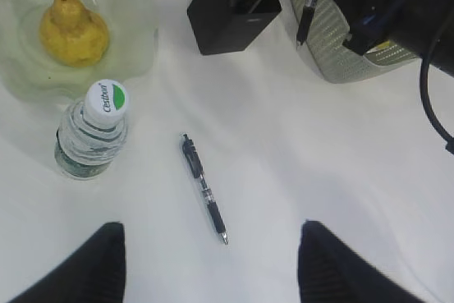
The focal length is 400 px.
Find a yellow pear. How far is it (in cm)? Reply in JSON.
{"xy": [72, 32], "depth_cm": 43.5}
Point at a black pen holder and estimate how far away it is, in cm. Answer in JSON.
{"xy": [224, 29], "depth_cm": 51.1}
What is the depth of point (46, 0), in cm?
49.8
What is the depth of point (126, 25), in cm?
50.7
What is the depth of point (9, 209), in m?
0.420
